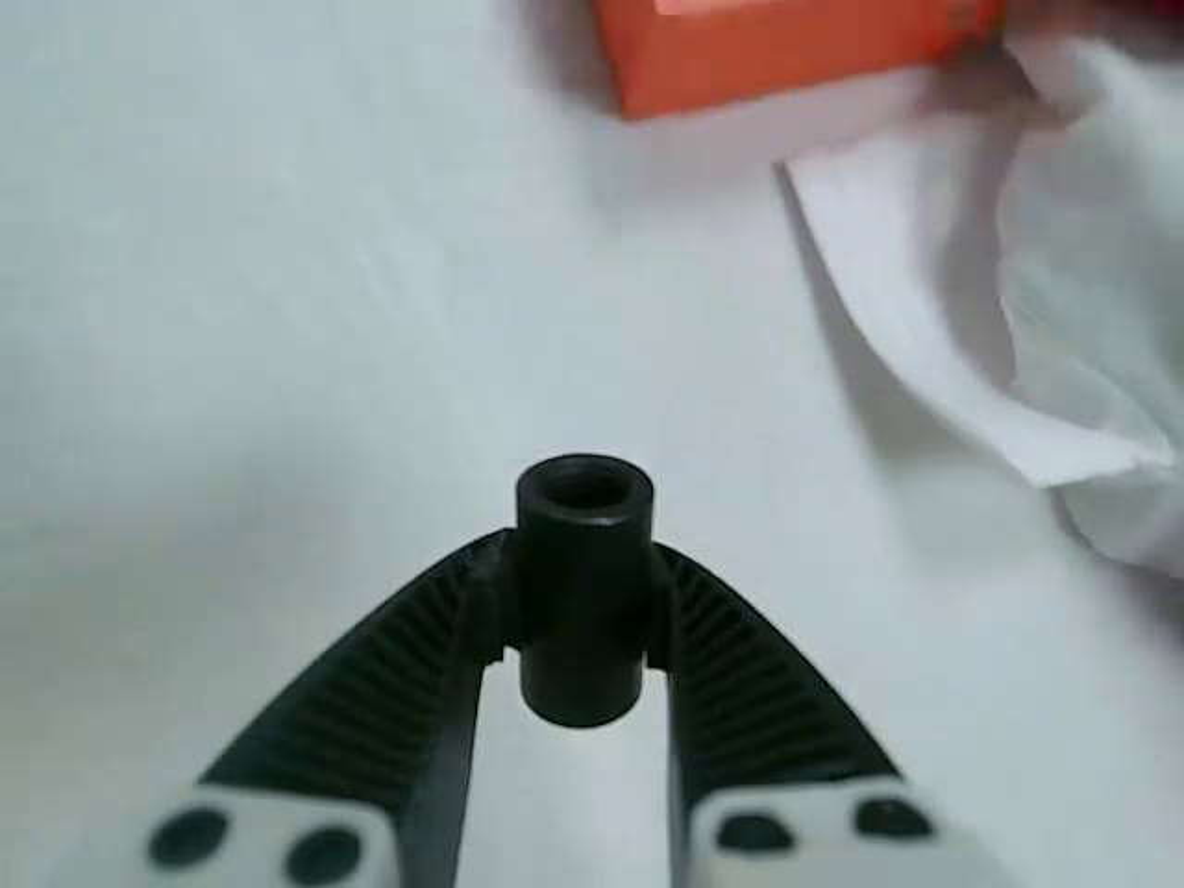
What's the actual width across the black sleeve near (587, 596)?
2.1 centimetres
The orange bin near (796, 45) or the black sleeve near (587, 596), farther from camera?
the orange bin
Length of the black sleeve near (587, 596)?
4.4 centimetres
